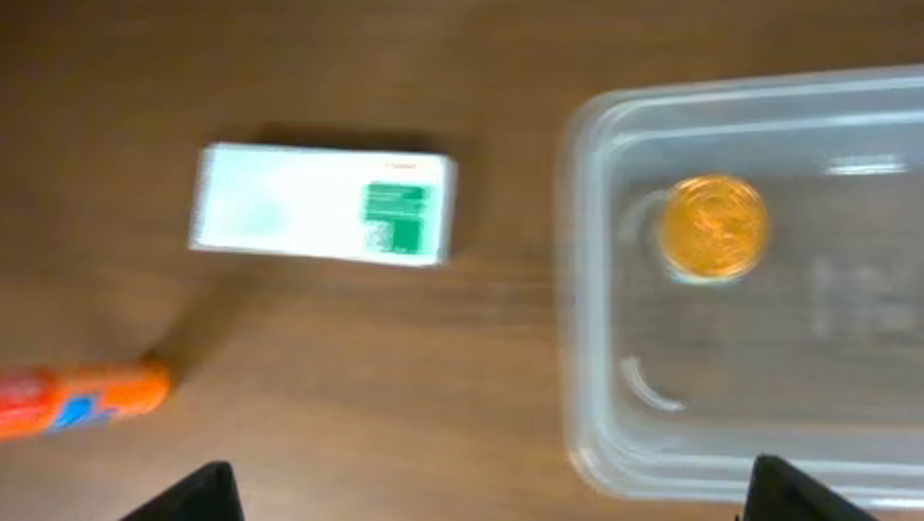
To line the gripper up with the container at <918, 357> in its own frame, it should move 18.4 centimetres to the right and 9.3 centimetres down.
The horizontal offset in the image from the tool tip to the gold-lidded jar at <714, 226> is 8.4 centimetres to the right.
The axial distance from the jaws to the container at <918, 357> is 17.1 centimetres.
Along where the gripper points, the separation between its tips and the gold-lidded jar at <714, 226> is 16.9 centimetres.
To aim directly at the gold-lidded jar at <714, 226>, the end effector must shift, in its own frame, down.
